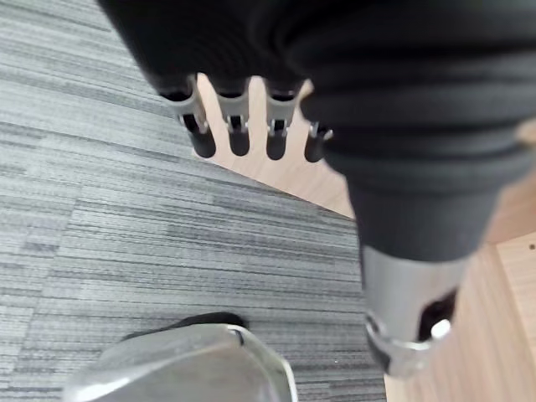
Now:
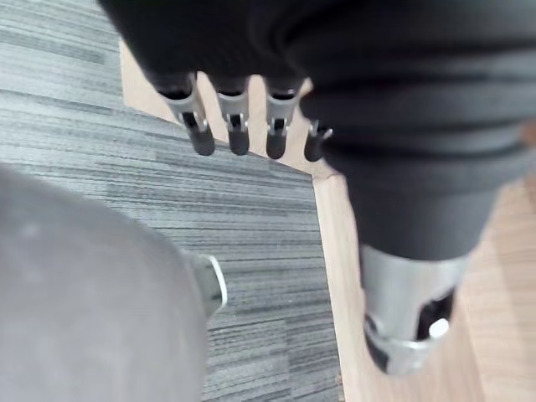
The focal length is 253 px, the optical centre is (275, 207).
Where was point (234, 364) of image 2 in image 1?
out of view
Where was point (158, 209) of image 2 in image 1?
[210, 250]
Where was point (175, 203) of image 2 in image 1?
[226, 244]
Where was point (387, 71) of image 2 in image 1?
on the gripper
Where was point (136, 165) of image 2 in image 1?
[195, 207]
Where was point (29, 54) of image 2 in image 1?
[117, 109]
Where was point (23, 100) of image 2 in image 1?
[108, 148]
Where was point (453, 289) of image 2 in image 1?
on the gripper
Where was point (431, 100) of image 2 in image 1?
on the gripper
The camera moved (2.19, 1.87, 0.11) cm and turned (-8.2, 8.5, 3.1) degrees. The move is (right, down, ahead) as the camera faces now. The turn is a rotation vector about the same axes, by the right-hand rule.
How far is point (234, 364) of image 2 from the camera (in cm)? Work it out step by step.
Same point in image 1: out of view, so can't triangulate
Estimated depth ≈ 43.3 cm
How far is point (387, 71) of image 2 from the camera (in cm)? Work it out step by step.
Same point in image 1: it moves with the camera, so can't triangulate
Estimated depth ≈ 3.9 cm
